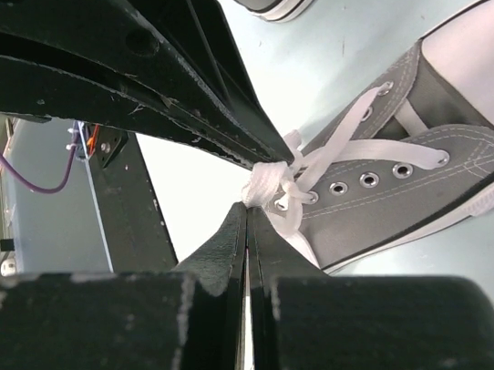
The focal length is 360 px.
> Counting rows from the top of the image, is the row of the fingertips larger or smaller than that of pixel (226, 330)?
smaller
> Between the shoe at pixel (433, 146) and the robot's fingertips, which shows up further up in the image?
the shoe at pixel (433, 146)
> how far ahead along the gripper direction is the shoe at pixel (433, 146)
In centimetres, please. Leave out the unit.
3.2
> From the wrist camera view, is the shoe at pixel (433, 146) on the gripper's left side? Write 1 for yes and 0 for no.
0
